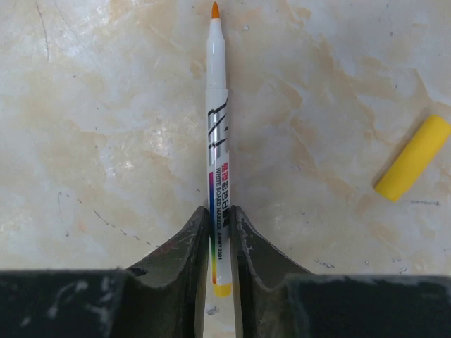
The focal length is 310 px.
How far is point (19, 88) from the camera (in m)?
0.142
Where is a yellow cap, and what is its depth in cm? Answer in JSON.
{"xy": [428, 140], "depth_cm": 13.5}
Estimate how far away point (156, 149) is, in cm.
14.6
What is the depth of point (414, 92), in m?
0.140
